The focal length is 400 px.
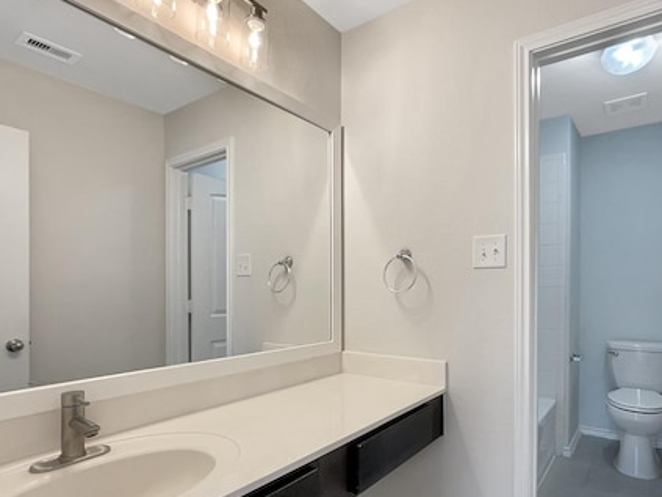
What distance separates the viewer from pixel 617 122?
2.83 metres

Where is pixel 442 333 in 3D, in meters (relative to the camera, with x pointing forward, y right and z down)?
(1.53, 0.45, 0.35)

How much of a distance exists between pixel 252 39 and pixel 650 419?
285 cm

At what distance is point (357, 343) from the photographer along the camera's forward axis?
5.90ft

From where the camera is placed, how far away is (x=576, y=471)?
2259mm

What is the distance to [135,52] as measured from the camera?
131 cm

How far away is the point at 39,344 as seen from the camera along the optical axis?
1.09 metres

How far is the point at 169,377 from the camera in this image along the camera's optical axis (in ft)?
4.10

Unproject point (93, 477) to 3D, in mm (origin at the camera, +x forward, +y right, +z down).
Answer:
(923, -531, 525)

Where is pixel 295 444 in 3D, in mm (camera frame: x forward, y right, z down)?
(965, -85, 492)

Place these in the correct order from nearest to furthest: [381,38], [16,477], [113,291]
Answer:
1. [16,477]
2. [113,291]
3. [381,38]

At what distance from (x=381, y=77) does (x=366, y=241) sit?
0.72 metres

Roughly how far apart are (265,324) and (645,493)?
2324 millimetres

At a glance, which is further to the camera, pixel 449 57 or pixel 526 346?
pixel 449 57

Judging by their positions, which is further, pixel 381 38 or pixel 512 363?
pixel 381 38

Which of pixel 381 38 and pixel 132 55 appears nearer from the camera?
pixel 132 55

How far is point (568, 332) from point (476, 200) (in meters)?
1.78

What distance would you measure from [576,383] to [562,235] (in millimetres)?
1193

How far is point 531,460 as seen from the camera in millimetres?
1274

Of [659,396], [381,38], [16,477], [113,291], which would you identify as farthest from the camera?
[659,396]

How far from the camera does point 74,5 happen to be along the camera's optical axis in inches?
46.7

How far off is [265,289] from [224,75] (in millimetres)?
776

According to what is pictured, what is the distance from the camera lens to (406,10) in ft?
5.80
